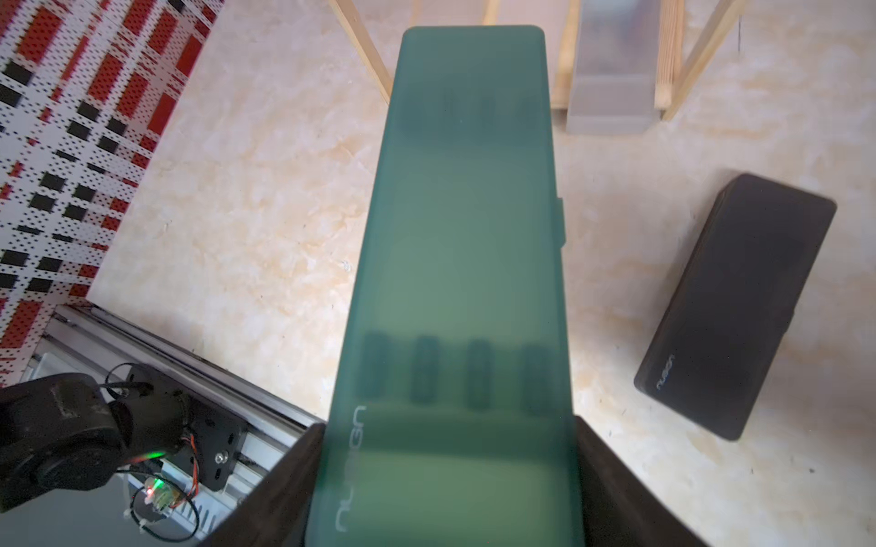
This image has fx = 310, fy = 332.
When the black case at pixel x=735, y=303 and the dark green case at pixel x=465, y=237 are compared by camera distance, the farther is the black case.
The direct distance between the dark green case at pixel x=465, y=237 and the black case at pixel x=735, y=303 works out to 26.4 cm.
